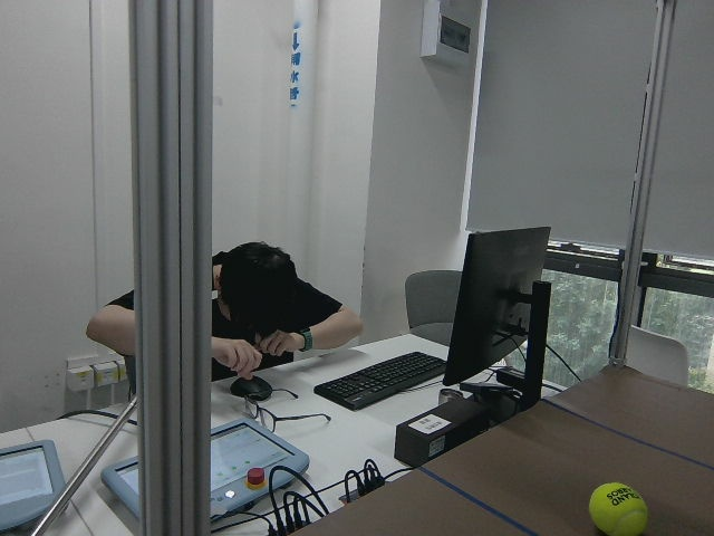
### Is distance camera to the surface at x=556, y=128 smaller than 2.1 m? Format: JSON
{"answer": false}

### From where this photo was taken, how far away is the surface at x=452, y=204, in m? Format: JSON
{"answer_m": 2.90}

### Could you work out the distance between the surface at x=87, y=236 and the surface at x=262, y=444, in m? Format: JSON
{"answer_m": 1.55}

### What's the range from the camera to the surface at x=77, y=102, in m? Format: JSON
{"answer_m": 2.02}

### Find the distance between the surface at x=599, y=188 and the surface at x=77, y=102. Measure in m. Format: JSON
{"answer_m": 2.36}

